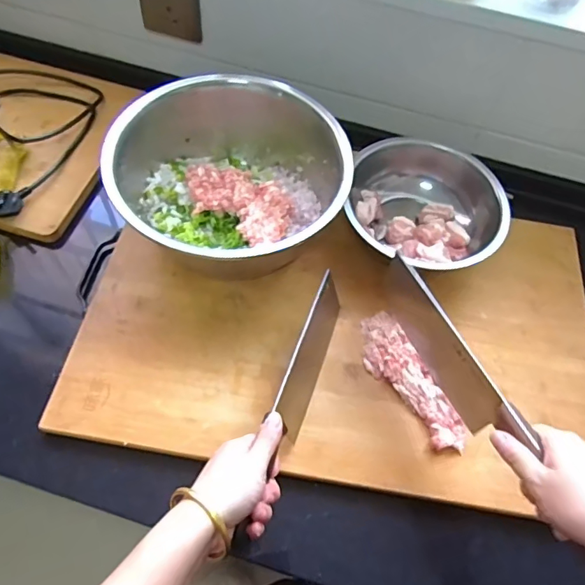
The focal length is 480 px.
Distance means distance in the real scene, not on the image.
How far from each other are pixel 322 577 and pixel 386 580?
6.4 centimetres

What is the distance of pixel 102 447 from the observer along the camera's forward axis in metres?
0.50

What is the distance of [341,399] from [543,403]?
228 mm

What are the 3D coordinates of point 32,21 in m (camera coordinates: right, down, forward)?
(-0.404, -0.420, 0.750)

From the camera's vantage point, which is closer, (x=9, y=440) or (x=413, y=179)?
(x=9, y=440)

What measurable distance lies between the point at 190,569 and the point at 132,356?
0.26m

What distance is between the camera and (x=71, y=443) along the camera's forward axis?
500mm

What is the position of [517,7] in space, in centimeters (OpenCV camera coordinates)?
(25.7, -32.7, 55.4)

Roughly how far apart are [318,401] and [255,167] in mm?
327

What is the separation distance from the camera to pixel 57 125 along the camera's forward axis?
2.285ft

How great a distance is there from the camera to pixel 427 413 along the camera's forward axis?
518mm

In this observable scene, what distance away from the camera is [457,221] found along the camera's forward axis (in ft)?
2.09

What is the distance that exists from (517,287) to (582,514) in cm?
34.0

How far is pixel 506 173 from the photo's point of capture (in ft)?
2.34

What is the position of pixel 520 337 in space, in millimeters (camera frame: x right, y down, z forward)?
(276, 54, 585)

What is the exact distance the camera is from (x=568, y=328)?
592mm

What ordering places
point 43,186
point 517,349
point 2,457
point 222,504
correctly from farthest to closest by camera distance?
point 43,186 → point 517,349 → point 2,457 → point 222,504

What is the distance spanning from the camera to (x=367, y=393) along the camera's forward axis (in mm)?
537

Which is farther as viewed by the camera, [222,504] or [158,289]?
[158,289]

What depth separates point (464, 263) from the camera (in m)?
0.59

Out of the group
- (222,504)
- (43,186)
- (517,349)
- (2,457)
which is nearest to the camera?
(222,504)

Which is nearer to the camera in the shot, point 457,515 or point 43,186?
point 457,515

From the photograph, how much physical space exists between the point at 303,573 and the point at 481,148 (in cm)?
58.9
